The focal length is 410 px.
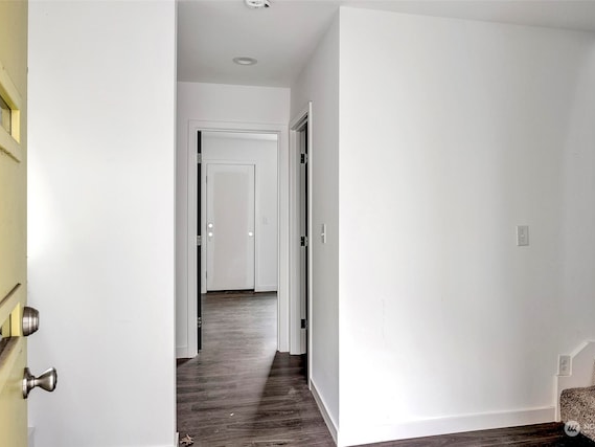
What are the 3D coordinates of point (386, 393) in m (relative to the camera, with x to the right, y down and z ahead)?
(0.50, 0.95, 2.27)

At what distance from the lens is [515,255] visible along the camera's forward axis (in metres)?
2.41

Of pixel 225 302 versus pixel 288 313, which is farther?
pixel 225 302

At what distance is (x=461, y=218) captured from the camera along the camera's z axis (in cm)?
235

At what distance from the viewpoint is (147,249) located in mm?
2050

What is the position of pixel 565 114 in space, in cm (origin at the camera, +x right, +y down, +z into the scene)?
(164, -67, 246)

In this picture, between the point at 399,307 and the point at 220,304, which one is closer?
the point at 399,307

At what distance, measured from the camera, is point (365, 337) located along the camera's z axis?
225cm

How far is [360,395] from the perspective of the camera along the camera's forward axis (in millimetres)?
2240

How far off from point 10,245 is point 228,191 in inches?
234

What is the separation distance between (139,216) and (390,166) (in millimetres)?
1352

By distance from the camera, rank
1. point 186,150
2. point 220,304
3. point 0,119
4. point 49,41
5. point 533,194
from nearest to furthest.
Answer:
point 0,119 → point 49,41 → point 533,194 → point 186,150 → point 220,304

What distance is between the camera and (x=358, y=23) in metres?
2.23

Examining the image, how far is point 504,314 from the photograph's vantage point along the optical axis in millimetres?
2394

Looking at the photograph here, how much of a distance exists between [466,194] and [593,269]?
3.21 feet

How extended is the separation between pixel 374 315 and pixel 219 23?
1.94 m

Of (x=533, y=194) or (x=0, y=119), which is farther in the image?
(x=533, y=194)

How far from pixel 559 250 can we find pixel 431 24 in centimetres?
155

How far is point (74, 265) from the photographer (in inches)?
78.4

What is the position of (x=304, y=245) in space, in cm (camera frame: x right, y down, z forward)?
(7, 19, 361)

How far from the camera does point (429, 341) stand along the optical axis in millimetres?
2316

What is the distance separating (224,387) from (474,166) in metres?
2.29

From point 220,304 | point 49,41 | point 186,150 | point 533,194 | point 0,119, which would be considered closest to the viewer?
point 0,119
